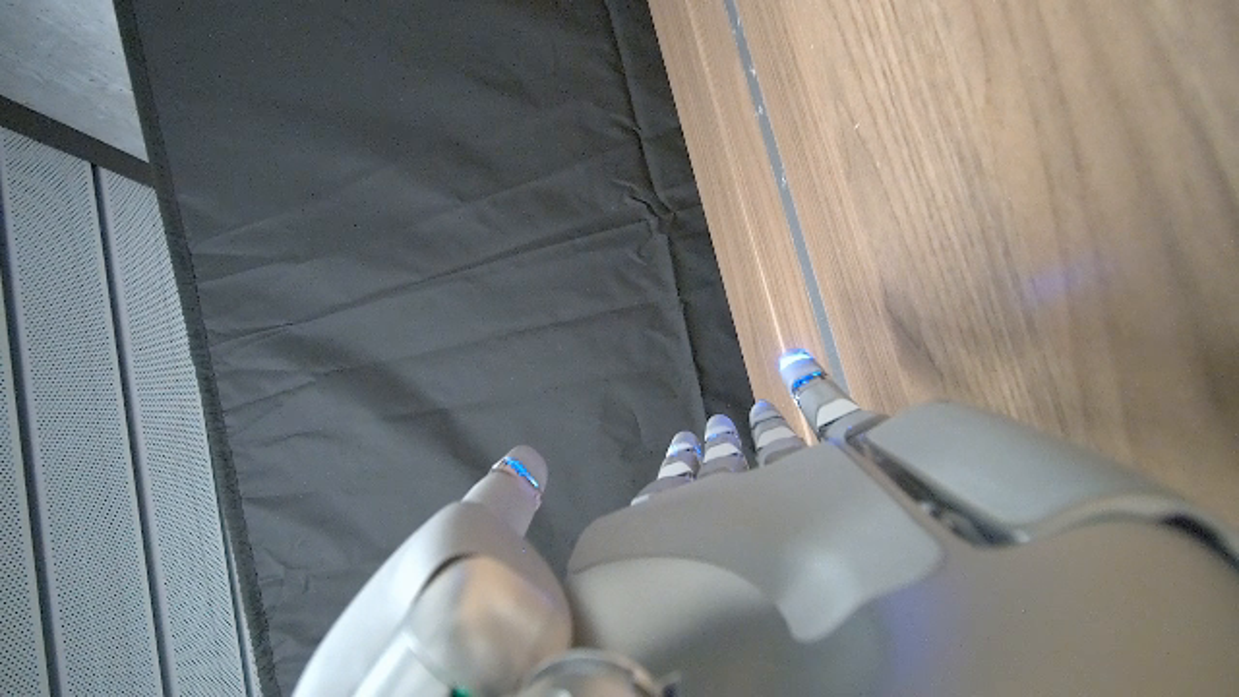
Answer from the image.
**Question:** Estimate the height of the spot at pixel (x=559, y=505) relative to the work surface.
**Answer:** 29.7 cm.

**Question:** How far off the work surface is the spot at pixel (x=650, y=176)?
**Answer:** 5.2 cm.

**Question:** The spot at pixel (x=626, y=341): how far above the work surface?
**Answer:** 14.2 cm.

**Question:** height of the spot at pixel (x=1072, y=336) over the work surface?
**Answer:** 0.0 cm.

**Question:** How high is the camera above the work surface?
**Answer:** 11.2 cm.

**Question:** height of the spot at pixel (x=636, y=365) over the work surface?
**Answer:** 13.7 cm.

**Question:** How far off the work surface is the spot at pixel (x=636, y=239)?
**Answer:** 9.4 cm.

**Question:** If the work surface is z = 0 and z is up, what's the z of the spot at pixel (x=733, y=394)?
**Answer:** 1.6 cm.

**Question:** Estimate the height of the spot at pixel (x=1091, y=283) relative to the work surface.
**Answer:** 0.0 cm.

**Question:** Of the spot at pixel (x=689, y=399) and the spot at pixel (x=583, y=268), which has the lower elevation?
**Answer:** The spot at pixel (x=689, y=399).

